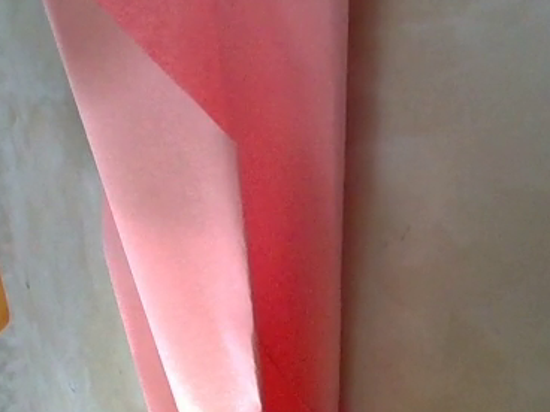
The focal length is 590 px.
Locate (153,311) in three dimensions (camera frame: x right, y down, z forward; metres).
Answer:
(-0.029, 0.025, 0.137)

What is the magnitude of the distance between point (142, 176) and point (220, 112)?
0.04 m

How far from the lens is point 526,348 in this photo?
6.6cm

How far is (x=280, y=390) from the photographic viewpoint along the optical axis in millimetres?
93

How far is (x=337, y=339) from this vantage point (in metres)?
0.09

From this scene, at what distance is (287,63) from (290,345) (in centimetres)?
4.3

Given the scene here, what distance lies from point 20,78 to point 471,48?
0.637 feet

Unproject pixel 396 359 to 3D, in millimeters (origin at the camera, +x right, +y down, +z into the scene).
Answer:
(17, 21, 81)

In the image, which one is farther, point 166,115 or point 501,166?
point 166,115

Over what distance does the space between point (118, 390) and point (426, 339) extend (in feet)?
0.38

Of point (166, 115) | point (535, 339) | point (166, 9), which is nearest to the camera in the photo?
point (535, 339)

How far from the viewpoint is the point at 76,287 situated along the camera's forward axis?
188 mm

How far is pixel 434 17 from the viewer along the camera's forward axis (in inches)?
2.91

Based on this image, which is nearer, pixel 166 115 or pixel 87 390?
pixel 166 115

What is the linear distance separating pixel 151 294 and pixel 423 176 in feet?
0.27

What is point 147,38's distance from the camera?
0.12 metres

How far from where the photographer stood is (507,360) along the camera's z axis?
0.221ft

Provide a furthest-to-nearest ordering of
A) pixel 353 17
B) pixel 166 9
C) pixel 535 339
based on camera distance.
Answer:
1. pixel 166 9
2. pixel 353 17
3. pixel 535 339

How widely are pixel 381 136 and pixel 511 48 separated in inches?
0.82

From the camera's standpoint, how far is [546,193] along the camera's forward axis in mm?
63

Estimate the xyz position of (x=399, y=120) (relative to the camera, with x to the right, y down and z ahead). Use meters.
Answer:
(0.016, -0.011, 0.079)

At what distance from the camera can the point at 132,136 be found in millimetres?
142

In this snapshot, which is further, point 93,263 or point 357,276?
point 93,263
